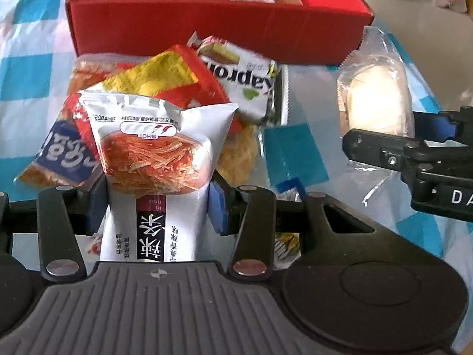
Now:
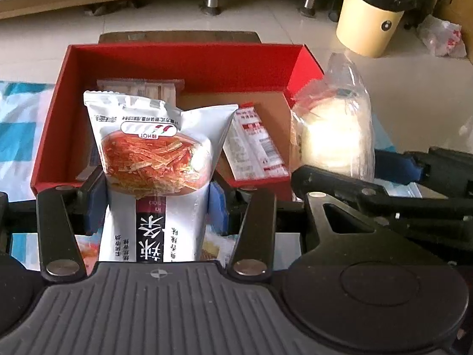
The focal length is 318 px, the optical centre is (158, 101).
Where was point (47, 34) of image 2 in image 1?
out of view
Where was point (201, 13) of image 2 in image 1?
out of view
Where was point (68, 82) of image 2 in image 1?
out of view
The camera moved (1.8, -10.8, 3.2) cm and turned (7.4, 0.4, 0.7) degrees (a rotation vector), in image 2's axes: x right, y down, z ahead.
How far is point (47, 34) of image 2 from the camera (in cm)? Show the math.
Match in image 1: out of view, so can't triangulate
Depth by eye: about 95.8 cm
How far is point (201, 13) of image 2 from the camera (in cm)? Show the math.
Match in image 1: out of view, so can't triangulate
Depth by eye: about 103.8 cm
